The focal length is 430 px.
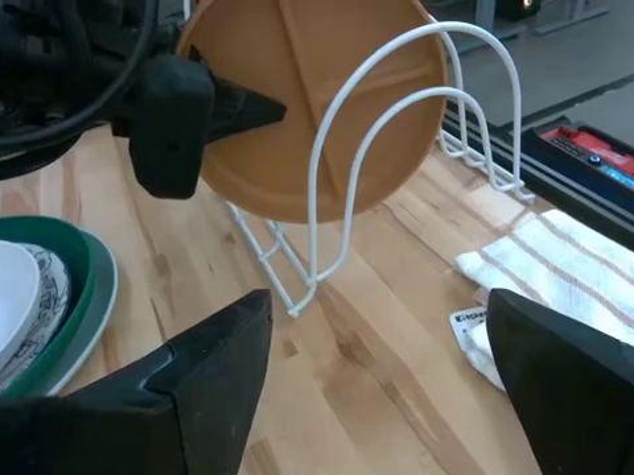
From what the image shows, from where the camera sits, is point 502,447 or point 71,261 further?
point 71,261

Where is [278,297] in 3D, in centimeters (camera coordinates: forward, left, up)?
(36.1, 3.1, -5.0)

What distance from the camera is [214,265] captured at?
404 mm

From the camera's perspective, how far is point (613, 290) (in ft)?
0.93

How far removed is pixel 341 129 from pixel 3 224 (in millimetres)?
349

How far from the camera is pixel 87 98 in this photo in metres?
0.23

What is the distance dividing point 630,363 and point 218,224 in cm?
41.4

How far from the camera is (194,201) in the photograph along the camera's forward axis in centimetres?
48.6

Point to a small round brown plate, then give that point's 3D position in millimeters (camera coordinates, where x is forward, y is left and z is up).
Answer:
[309, 112], at (300, 4, 87)

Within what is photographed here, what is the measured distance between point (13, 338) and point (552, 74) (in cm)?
277.5

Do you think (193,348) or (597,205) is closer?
(193,348)

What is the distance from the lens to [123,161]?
57.8 centimetres

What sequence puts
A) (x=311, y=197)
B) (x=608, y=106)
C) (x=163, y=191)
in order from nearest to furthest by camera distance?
(x=163, y=191), (x=311, y=197), (x=608, y=106)

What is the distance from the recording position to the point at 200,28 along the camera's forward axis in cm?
25.9

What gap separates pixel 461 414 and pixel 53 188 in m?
0.53

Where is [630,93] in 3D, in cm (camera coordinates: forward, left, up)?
(207.7, -162.4, 75.0)

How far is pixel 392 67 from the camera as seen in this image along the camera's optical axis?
0.29m

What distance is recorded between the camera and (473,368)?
0.29 meters
